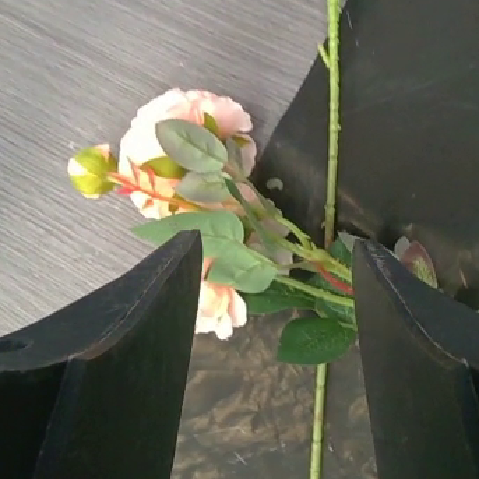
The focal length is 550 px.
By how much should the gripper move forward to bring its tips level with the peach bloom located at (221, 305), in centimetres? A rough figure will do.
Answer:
5 centimetres
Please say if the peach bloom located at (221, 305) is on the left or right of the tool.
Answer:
left
